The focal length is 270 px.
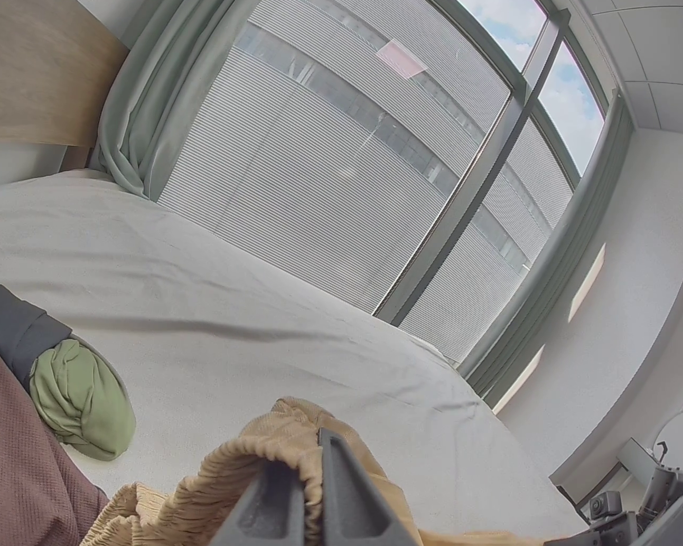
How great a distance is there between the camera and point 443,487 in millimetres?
424

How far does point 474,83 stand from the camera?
1.314m

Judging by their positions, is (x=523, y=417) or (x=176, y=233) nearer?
(x=176, y=233)

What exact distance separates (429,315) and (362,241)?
0.590 meters

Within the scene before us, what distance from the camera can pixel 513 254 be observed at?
164.9 cm

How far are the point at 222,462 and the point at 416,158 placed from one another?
150.7 centimetres

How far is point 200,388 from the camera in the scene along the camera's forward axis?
323 millimetres

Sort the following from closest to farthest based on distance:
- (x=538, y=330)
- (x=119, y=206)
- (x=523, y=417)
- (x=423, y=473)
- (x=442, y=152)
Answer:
(x=423, y=473) < (x=119, y=206) < (x=442, y=152) < (x=523, y=417) < (x=538, y=330)

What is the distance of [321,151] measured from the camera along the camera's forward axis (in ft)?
3.910

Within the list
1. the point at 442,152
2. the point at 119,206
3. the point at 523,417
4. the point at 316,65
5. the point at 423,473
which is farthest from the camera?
the point at 523,417

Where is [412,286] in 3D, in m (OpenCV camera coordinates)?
(0.383, 0.073, 1.472)

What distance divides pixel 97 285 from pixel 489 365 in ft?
6.803

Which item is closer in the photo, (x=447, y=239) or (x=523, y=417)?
(x=447, y=239)

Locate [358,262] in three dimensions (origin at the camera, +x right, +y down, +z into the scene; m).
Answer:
(0.092, -0.055, 1.438)

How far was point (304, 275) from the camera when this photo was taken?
4.441ft

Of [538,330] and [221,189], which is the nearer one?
[221,189]

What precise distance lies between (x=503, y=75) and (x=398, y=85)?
0.776 meters

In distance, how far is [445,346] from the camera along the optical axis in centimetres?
168.5

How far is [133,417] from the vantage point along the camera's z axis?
21.1 cm

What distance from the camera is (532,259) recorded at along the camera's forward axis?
5.695ft

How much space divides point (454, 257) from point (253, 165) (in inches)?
44.93

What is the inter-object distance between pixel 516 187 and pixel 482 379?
4.217ft

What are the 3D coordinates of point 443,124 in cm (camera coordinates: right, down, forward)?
(55.5, -78.8, 133.9)
